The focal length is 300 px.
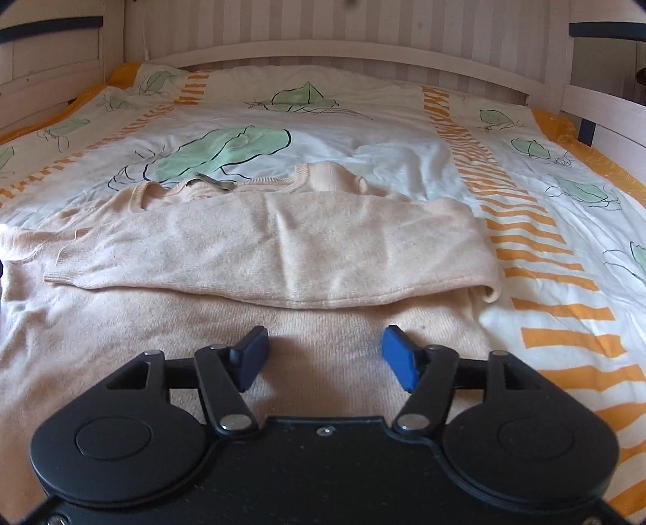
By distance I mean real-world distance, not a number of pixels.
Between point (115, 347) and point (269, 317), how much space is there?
0.274 ft

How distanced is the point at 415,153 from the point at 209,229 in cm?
34.9

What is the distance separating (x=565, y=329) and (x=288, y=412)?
17.0 cm

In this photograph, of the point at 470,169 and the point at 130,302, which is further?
the point at 470,169

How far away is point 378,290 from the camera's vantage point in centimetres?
15.9

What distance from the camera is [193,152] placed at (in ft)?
1.504

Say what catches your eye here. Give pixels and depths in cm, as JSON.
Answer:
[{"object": "bedspread", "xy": [363, 133], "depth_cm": 51.6}, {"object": "white wooden headboard", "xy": [323, 48], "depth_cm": 89.3}]

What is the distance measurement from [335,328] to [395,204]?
0.123 metres

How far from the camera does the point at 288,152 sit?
40.6 cm

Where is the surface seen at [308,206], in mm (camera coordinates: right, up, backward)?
(-13, 44, -225)

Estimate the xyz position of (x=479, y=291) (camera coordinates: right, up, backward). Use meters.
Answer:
(0.094, -0.016, -0.168)

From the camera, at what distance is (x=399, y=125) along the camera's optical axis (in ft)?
2.030

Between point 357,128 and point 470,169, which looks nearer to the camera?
point 470,169

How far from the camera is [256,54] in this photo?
0.920m

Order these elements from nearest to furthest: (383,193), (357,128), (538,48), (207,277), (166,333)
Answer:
(166,333), (207,277), (383,193), (357,128), (538,48)

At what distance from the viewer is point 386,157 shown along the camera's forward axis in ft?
1.273

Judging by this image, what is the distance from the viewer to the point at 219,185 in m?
0.278

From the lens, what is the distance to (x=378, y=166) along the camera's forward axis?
348 millimetres
